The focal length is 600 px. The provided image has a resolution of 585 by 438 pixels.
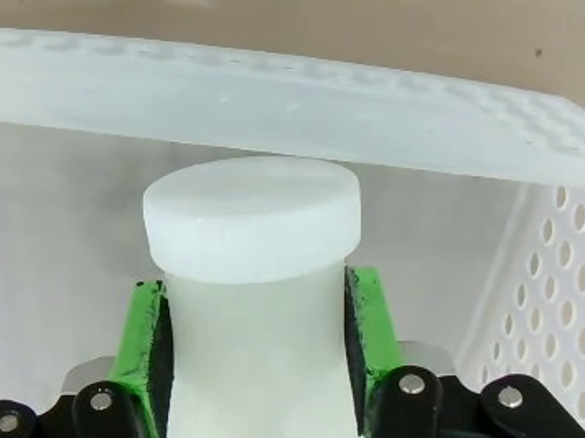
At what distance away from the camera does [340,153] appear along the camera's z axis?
8.8 cm

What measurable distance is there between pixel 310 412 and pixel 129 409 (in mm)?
55

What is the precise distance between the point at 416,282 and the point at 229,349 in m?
0.085

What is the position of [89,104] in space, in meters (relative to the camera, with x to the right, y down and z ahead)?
(-0.030, -0.017, 0.083)

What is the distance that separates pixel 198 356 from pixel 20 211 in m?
0.084

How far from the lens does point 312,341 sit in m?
0.137

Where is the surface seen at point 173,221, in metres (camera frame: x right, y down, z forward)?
(-0.025, 0.001, 0.127)

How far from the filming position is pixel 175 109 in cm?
8.5

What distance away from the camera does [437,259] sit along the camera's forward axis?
0.631 feet

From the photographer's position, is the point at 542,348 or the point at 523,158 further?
the point at 542,348

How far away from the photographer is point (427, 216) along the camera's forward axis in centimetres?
18.4

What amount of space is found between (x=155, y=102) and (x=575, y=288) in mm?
126

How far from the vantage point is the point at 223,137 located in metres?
0.086

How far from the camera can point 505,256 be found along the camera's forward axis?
7.53 inches

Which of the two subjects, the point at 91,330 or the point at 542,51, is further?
the point at 91,330

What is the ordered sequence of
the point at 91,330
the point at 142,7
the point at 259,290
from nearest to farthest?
the point at 259,290
the point at 142,7
the point at 91,330

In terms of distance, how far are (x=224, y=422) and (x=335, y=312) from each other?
0.038 metres

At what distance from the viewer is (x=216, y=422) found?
14.1 cm

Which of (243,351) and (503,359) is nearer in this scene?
(243,351)

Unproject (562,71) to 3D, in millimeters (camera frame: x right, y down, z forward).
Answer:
(81, -42, 162)

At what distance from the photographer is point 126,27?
0.152 meters

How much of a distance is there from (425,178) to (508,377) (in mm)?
83

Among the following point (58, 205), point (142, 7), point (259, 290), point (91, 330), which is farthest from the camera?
point (91, 330)
